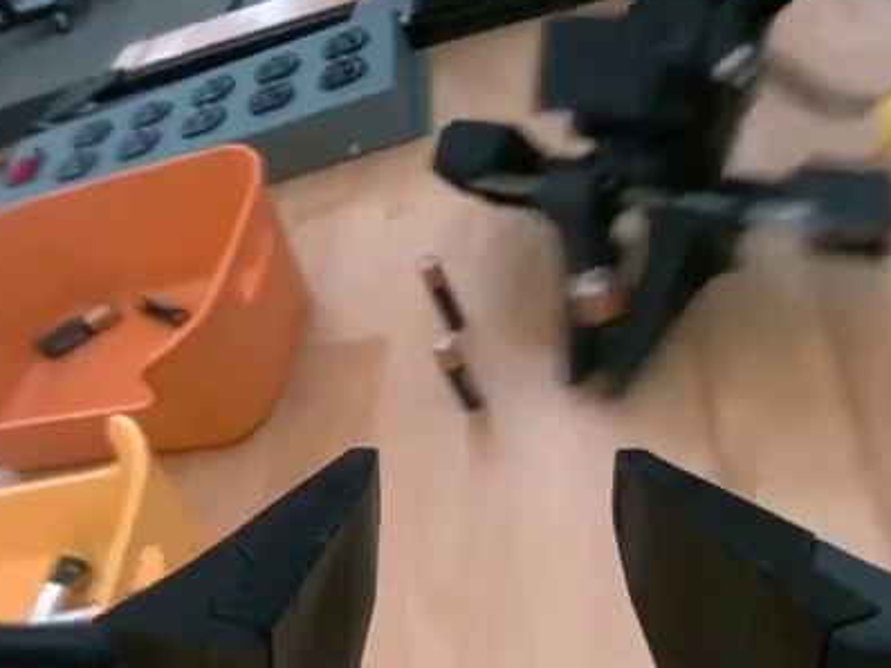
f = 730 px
Q1. Along the tool's pointing axis, how far past the tip is the orange bin at <167, 232>? A rough figure will do.
A1. 31 cm

Q2. Align with the orange bin at <167, 232>: left or right?
A2. left

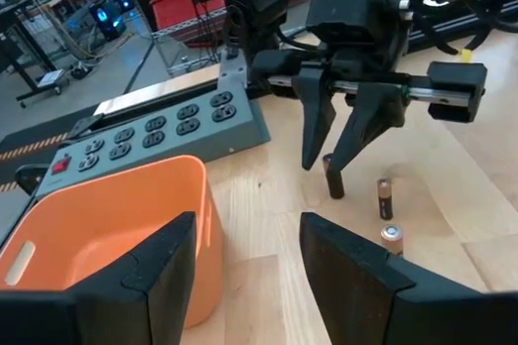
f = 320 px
Q3. Along the tool's pointing axis, how far past the tip is the battery at <333, 187>? A rough figure will do.
A3. 18 cm

Q4. Align with the battery at <333, 187>: left or right?
A4. right

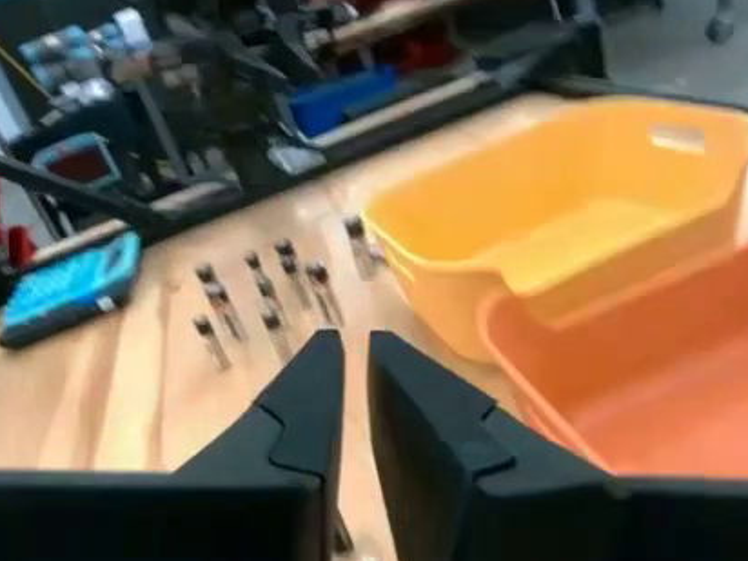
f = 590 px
Q5. Along the tool's pointing axis, how far past the tip is the yellow bin at <549, 218>? A rough figure will do.
A5. 32 cm

Q6. Align with the orange bin at <707, 380>: left or right?
A6. right

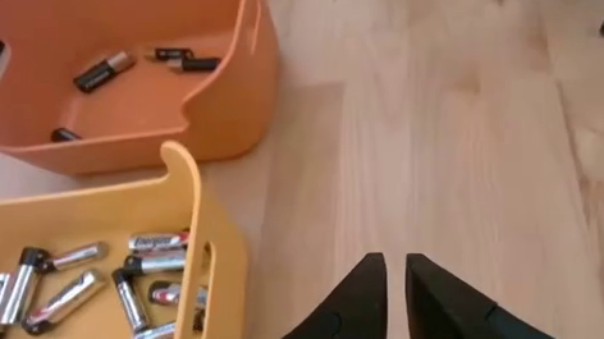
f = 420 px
Q7. Along the tool's pointing axis, how far past the tip is the dark battery at <103, 72>? A rough figure will do.
A7. 25 cm

Q8. Align with the dark battery at <103, 72>: left or right?
A8. left

